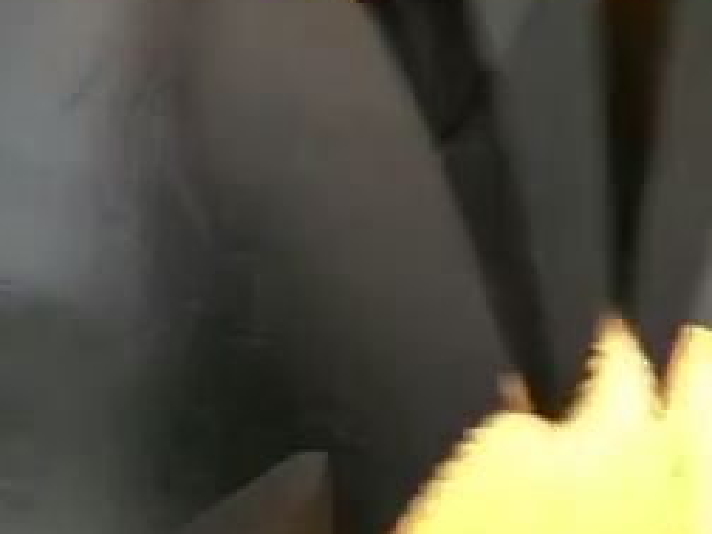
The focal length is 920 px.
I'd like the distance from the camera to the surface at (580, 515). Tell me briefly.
From where the picture was taken, the surface at (580, 515) is about 8.6cm away.
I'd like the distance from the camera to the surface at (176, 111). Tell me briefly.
From where the picture was taken, the surface at (176, 111) is about 19.0cm away.
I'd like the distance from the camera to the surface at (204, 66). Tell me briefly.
From where the picture was taken, the surface at (204, 66) is about 20.0cm away.
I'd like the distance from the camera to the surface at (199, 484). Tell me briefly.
From where the picture was taken, the surface at (199, 484) is about 14.5cm away.
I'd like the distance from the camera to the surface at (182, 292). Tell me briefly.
From where the picture was taken, the surface at (182, 292) is about 16.5cm away.
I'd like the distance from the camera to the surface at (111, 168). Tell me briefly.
From where the picture was taken, the surface at (111, 168) is about 17.8cm away.
